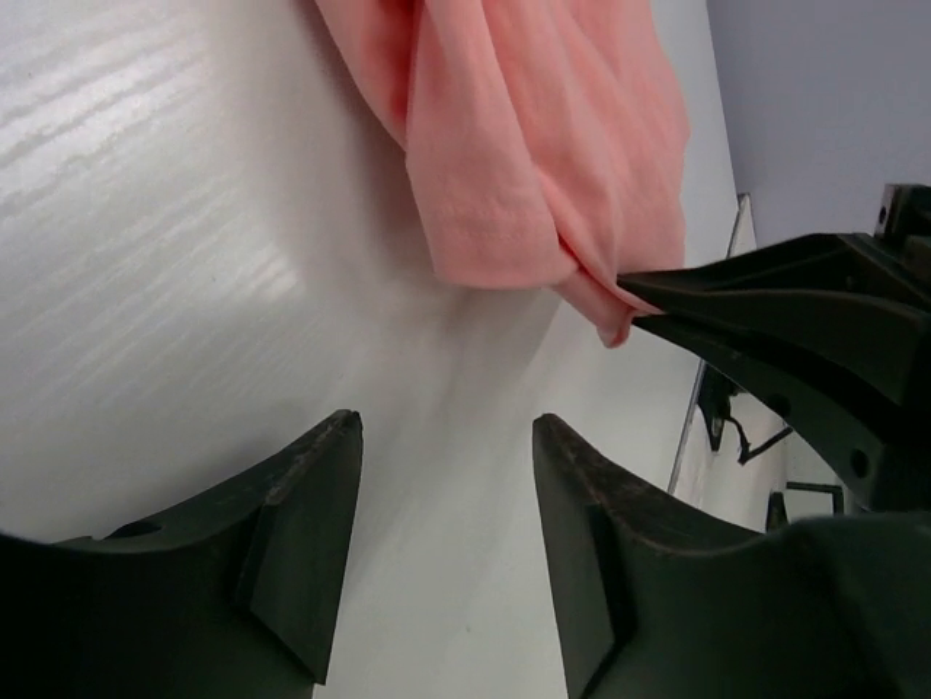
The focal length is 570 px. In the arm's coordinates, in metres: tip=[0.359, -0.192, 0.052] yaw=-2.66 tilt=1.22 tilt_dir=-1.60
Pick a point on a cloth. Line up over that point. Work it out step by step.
Cloth: pixel (534, 112)
Spot straight below the gripper: (341, 416)
Error right in the picture ≈ 0.035 m
Error up in the picture ≈ 0.096 m
Picture right, in the arm's axes = (cos(yaw), sin(yaw)) = (cos(-2.66), sin(-2.66)) = (-0.886, -0.463)
Picture up, in the arm's axes = (-sin(yaw), cos(yaw)) = (0.463, -0.886)
Move = error right * picture right + error up * picture up = 0.035 * (-0.886, -0.463) + 0.096 * (0.463, -0.886) = (0.013, -0.101) m
Target = tip + move = (0.359, -0.192) + (0.013, -0.101) = (0.372, -0.293) m
Distance to move = sqrt(0.013^2 + (-0.101)^2) = 0.102 m
Lined up before the move (within 0.02 m)? 0.102 >= 0.02, so no
